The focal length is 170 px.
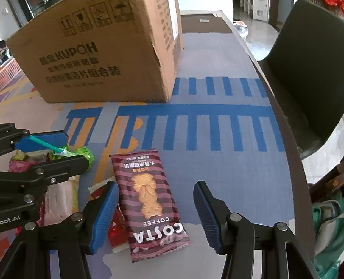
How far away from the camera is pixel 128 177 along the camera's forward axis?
0.419 ft

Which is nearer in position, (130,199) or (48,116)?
(130,199)

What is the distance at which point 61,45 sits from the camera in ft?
0.434

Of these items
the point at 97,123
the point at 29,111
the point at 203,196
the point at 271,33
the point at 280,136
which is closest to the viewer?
the point at 203,196

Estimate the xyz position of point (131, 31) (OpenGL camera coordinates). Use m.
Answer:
(-0.032, 0.091, -0.119)

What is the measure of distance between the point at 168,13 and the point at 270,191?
202mm

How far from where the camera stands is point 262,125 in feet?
0.538

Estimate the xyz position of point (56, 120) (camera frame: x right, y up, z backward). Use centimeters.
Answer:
(-17.3, 2.9, -21.1)

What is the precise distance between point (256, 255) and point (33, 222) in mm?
152

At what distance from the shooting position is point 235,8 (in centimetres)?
279.7

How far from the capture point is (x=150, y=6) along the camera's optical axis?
10.6 cm

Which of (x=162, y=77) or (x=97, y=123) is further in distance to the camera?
(x=97, y=123)

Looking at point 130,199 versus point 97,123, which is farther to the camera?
point 97,123

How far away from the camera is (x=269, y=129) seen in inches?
6.31

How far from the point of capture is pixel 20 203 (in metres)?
0.060

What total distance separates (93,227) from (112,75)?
0.155m

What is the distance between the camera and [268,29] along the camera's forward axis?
202.6 cm

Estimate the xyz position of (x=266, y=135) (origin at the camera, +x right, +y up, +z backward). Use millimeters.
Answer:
(99, 4, -157)

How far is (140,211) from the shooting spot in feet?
0.369

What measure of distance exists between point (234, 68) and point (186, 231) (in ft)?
0.722

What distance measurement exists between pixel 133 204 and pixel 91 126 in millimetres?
124

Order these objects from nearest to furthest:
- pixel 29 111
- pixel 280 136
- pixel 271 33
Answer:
1. pixel 280 136
2. pixel 29 111
3. pixel 271 33

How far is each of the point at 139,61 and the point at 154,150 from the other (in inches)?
3.40
